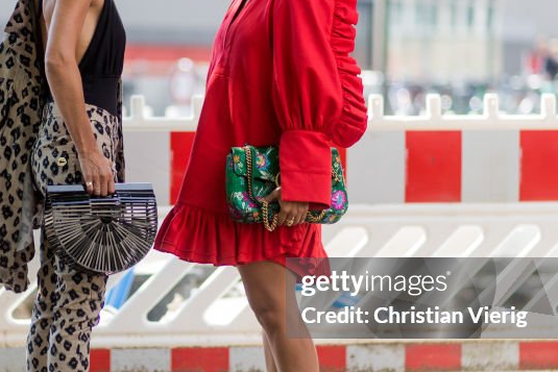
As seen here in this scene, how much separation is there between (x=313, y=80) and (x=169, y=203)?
3.42 meters

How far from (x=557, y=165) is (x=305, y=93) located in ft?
12.7

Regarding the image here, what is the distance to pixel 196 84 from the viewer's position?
2329 inches

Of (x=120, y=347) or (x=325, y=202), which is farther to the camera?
(x=120, y=347)

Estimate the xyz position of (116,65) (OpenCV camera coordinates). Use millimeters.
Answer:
(-493, -367, 9543)

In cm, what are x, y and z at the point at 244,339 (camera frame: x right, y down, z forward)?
(-14, 61, 1260)

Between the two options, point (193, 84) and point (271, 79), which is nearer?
point (271, 79)

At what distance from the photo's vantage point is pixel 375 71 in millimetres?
60676

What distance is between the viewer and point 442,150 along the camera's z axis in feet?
41.6

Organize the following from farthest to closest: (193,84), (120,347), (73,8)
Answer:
(193,84), (120,347), (73,8)

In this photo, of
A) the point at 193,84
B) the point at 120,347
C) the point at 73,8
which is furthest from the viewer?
the point at 193,84

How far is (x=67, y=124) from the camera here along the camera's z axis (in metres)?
9.11

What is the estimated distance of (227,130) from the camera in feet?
31.5

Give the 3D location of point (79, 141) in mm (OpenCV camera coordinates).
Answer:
(-577, -130, 9111)

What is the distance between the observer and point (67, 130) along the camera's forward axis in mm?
9243

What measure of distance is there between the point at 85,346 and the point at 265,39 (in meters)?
1.09

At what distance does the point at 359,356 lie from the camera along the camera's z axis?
41.7ft

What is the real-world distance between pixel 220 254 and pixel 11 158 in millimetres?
700

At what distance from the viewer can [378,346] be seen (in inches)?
501

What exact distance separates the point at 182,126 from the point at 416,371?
55.2 inches

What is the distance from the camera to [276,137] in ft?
31.1

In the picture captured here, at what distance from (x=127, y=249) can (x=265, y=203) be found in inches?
16.8

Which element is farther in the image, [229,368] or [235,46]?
[229,368]
